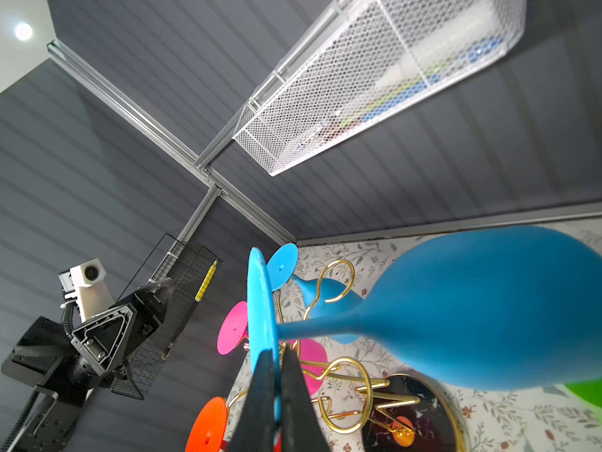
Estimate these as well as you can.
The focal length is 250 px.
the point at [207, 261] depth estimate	82.9 cm
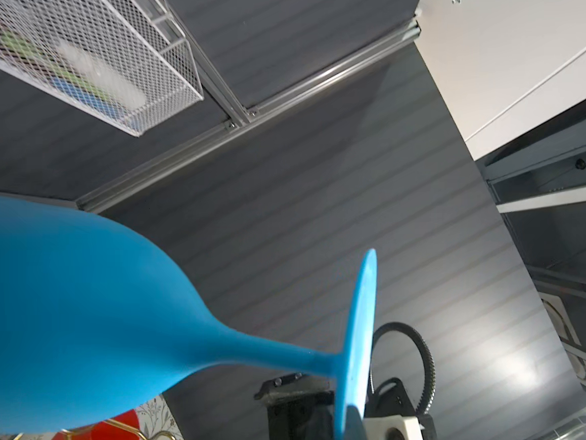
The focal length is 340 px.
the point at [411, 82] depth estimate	85.6 cm
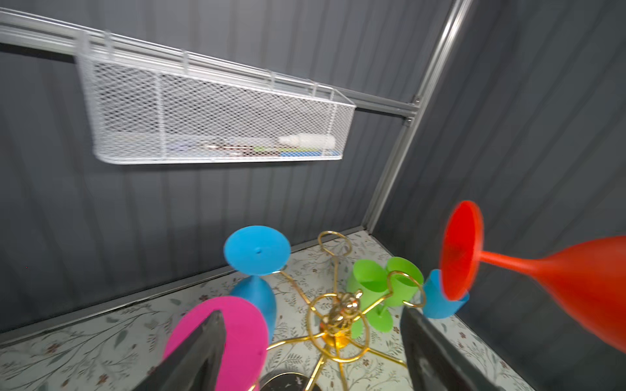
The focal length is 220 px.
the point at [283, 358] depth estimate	45.1 cm
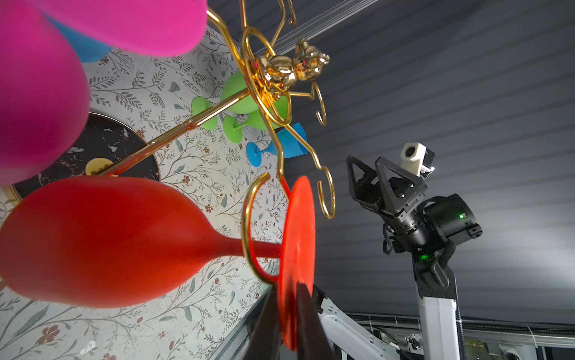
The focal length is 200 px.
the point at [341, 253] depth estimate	78.1 cm
